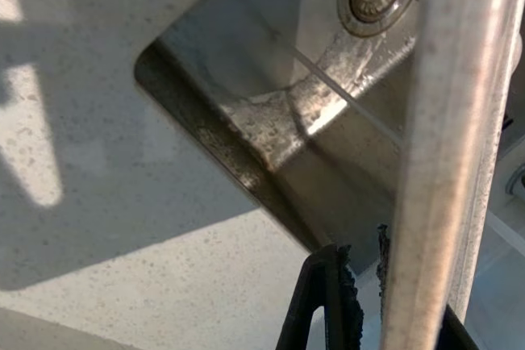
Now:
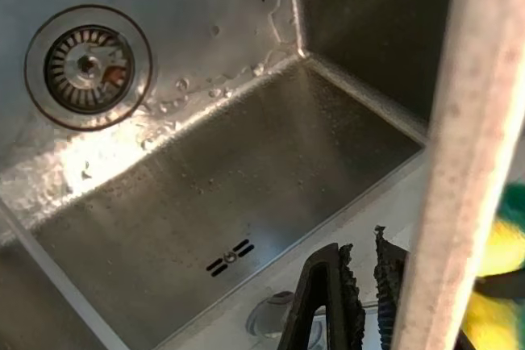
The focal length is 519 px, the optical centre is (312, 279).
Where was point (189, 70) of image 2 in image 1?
out of view
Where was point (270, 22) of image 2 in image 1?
out of view
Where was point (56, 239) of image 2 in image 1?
[349, 127]
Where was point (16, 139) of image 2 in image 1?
[326, 50]
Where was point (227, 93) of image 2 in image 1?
out of view
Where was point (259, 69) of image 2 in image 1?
out of view
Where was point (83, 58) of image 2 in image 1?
out of view
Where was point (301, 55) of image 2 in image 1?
out of view
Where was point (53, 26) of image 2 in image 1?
out of view
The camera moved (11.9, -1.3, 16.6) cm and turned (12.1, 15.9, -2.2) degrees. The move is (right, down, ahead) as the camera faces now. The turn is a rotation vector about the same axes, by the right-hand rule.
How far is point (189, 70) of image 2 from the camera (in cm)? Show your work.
Match in image 1: out of view, so can't triangulate
Depth ≈ 53.7 cm
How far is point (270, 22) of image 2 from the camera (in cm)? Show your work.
Match in image 1: out of view, so can't triangulate
Depth ≈ 56.1 cm
